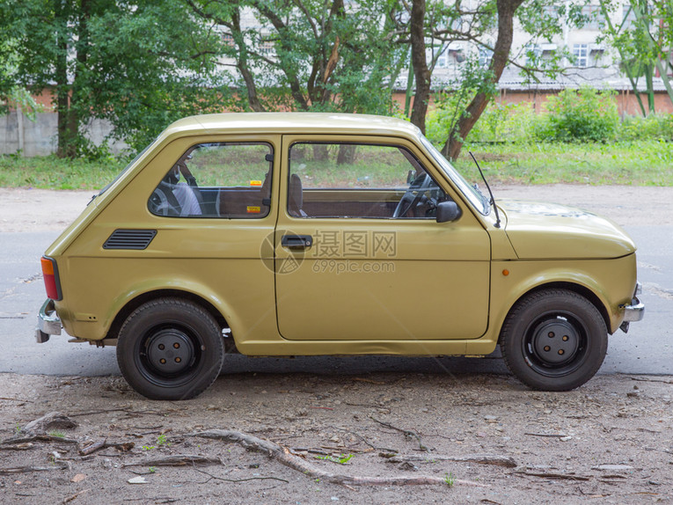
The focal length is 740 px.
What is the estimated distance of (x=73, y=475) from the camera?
3756mm

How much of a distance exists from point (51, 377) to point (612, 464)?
3854 millimetres

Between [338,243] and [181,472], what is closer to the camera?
[181,472]

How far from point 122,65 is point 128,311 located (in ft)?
59.5

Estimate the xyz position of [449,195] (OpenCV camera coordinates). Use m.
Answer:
(0.73, -0.37, 4.78)

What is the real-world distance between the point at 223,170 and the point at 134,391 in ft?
5.40

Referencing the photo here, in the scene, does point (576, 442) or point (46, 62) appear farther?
point (46, 62)

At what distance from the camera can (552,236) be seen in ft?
15.8

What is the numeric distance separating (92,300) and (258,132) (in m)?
1.50

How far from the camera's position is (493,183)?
18.5 m

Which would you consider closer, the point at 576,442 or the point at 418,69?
the point at 576,442

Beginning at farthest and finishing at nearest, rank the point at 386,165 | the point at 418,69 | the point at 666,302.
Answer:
the point at 418,69 → the point at 666,302 → the point at 386,165

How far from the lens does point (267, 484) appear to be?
3665 mm

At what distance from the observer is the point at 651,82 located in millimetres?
33081

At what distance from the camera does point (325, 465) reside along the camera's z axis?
153 inches

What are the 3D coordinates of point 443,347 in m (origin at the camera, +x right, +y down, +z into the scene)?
(0.70, 0.62, 4.87)

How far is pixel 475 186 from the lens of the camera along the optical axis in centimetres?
566

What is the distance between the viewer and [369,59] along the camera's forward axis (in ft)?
67.5

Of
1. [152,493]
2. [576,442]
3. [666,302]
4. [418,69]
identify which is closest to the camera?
[152,493]

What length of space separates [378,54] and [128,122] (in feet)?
24.3

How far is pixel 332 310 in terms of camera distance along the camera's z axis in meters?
4.75

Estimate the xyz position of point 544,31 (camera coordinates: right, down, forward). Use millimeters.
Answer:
(5479, -5840, 19635)

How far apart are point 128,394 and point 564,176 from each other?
16.1 meters
